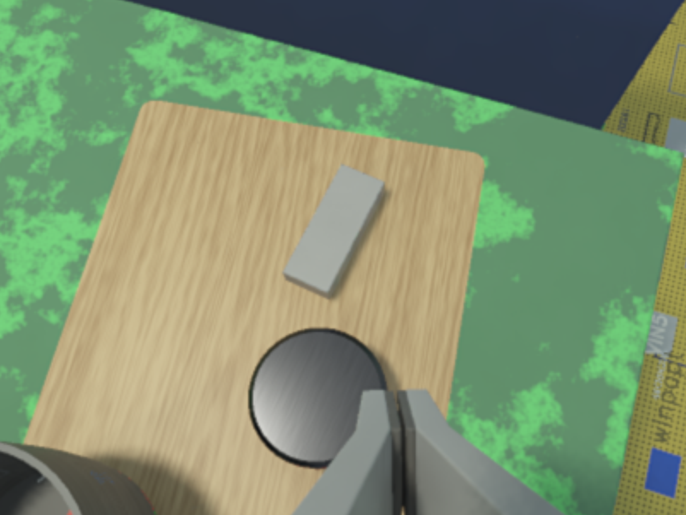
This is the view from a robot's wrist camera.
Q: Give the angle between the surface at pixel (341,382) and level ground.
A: 0 degrees.
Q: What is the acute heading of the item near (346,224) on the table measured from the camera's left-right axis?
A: 64 degrees.
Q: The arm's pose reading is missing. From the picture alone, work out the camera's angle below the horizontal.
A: 70 degrees.
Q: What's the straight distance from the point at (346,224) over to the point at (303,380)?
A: 11.3 centimetres.
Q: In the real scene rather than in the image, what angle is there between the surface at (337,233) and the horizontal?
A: 0 degrees.
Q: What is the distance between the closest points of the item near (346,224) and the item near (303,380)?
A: 2.6 centimetres.
